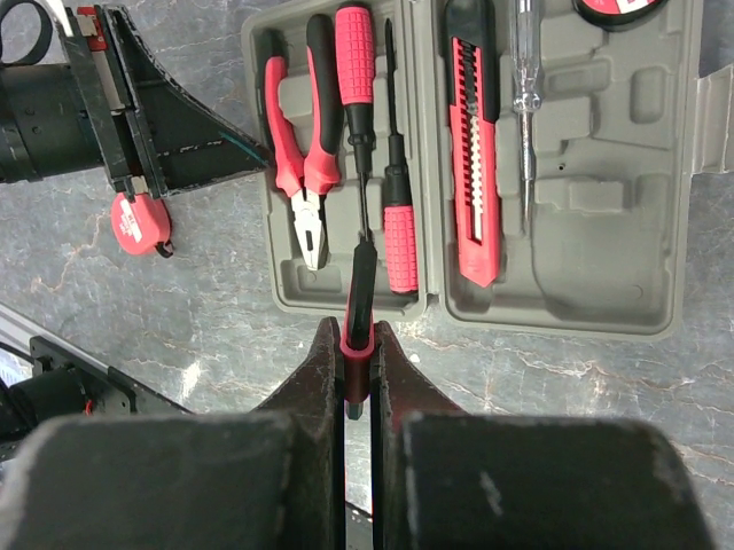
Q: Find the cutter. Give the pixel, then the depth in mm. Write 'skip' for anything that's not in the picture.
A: column 471, row 149, 247 mm
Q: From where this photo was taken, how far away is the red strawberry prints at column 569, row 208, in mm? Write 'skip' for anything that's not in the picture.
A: skip
